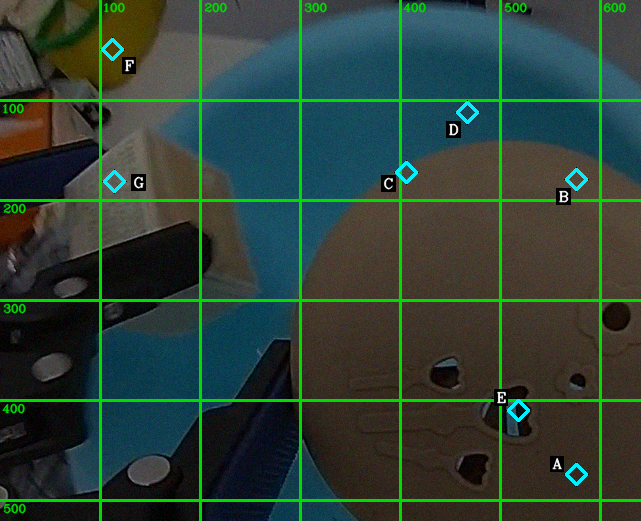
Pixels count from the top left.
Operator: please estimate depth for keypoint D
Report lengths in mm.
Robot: 258mm
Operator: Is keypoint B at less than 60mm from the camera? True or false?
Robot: false
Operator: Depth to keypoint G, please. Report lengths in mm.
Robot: 188mm
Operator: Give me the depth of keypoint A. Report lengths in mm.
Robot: 88mm
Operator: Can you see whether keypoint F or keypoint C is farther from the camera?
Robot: keypoint F
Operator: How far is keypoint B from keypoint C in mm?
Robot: 31mm
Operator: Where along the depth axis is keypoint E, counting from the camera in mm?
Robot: 93mm
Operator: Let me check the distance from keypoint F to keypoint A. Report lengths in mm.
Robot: 584mm
